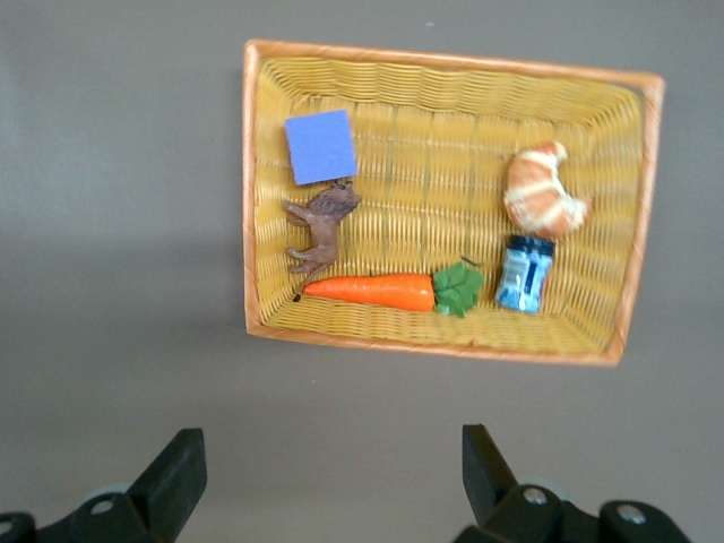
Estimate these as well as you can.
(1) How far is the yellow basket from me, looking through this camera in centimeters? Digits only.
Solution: 46.7
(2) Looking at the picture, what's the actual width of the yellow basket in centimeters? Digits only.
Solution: 39.5
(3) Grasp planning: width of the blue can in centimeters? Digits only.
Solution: 4.2
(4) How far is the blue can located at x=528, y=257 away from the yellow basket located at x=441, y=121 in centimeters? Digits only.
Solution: 17.1
